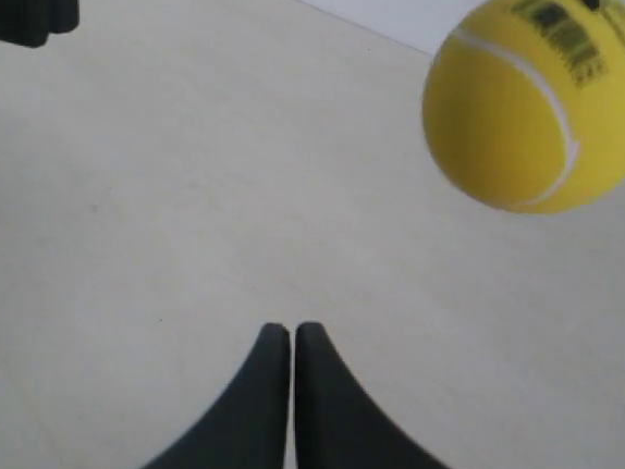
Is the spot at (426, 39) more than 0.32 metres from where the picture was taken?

Yes

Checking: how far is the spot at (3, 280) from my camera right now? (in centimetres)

29.1 centimetres

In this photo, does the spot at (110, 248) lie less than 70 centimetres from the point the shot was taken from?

Yes

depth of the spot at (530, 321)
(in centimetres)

27.9 centimetres

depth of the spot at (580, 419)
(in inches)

9.3 inches

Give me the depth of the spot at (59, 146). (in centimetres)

40.1 centimetres

